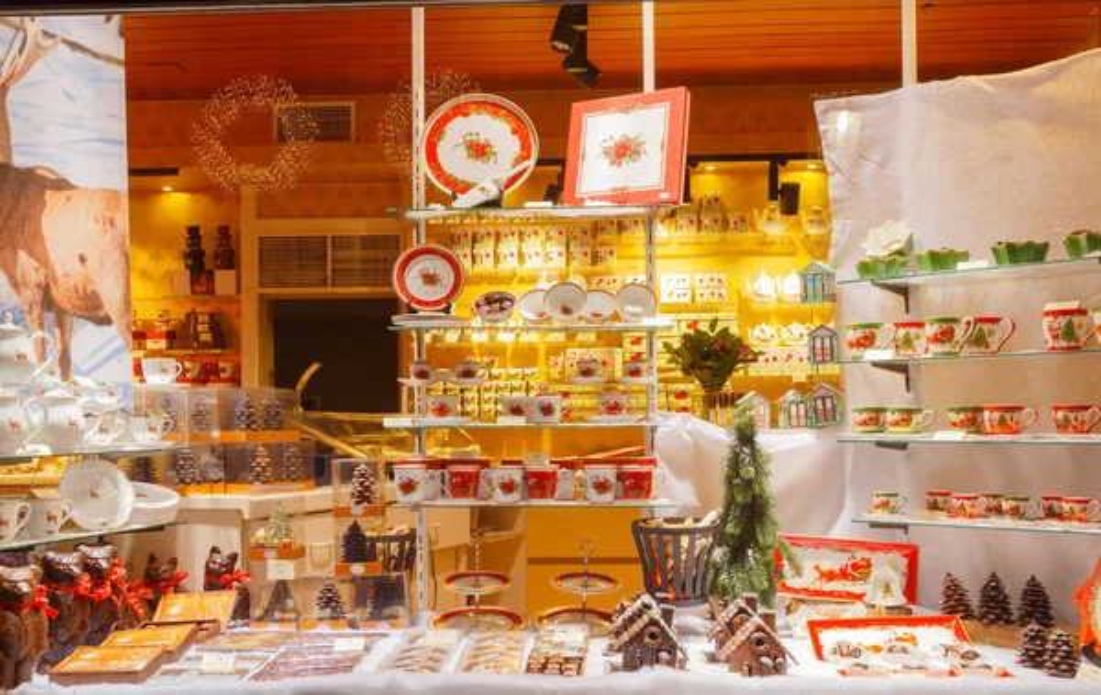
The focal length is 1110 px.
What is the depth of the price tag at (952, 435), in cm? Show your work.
Opposite edges: (933, 435), (966, 436)
True size: about 9.2 cm
Apparent size = sqrt((966 - 933)^2 + (436 - 435)^2) = 33 px
Depth = focal length * true size / apparent size = 1110 * 9.2 / 33 = 309.5 cm
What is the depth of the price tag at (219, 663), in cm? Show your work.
Opposite edges: (199, 663), (235, 663)
True size: about 7.7 cm
Apparent size = 235 - 199 = 36 px
Depth = focal length * true size / apparent size = 1110 * 7.7 / 36 = 237.4 cm
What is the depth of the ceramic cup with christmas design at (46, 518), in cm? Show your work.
Opposite edges: (28, 518), (68, 518)
True size: about 9.1 cm
Apparent size = 68 - 28 = 40 px
Depth = focal length * true size / apparent size = 1110 * 9.1 / 40 = 252.5 cm
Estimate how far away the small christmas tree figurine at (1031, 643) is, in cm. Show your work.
Opposite edges: (1037, 623), (1030, 668)
True size: about 10.5 cm
Apparent size = sqrt((1037 - 1030)^2 + (668 - 623)^2) = 46 px
Depth = focal length * true size / apparent size = 1110 * 10.5 / 46 = 253.4 cm
